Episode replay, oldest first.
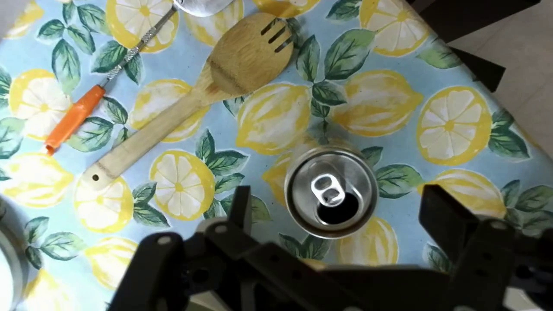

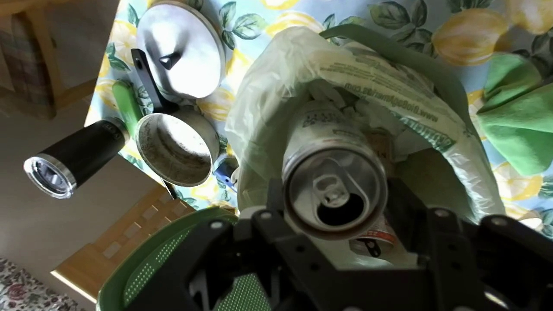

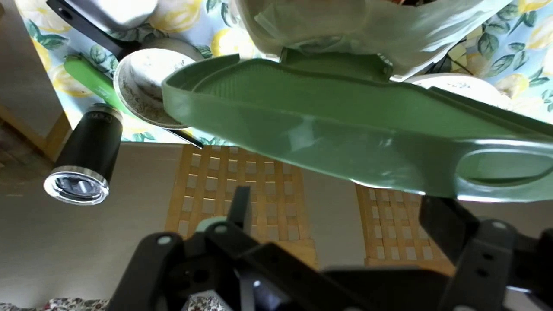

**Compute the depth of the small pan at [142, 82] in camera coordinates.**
The depth is 58.0 centimeters.

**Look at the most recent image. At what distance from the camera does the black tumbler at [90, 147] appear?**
I'd estimate 55.1 centimeters.

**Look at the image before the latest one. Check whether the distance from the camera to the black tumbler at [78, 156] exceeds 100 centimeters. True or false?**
false

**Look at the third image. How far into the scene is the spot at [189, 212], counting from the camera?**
Roughly 85.4 centimeters from the viewpoint.

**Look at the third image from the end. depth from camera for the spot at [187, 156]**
Its depth is about 34.7 centimeters.

